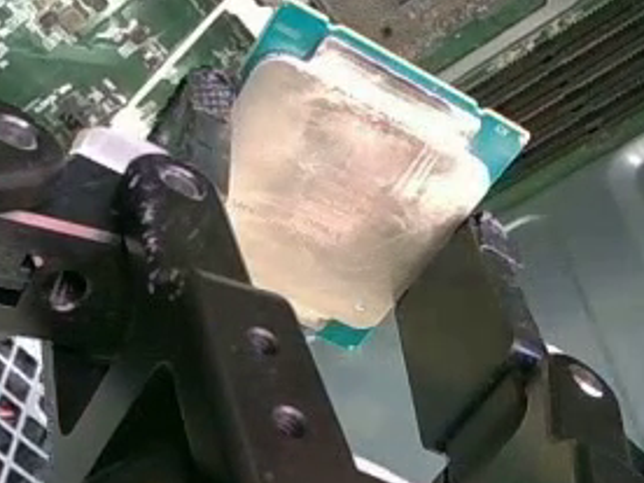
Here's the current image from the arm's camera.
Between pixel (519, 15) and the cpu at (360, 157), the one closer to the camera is the cpu at (360, 157).
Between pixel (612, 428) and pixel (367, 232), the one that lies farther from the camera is pixel (367, 232).
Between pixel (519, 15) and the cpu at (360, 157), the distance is 0.16 meters.
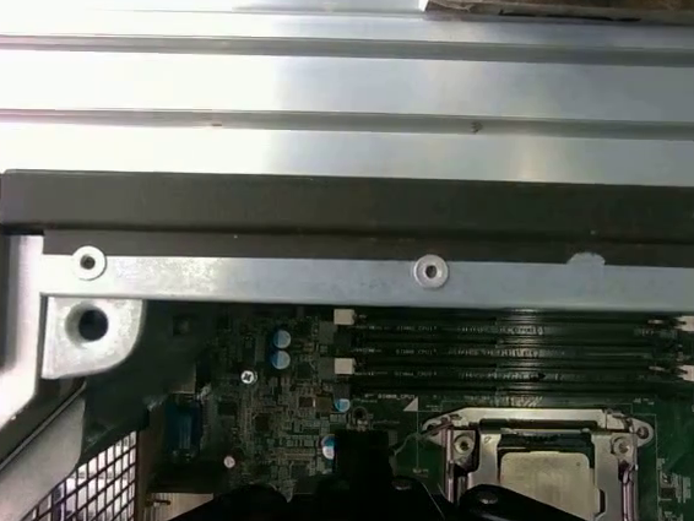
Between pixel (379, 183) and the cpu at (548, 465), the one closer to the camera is pixel (379, 183).
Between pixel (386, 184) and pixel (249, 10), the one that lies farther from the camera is pixel (249, 10).
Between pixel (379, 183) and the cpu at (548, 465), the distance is 0.19 meters.
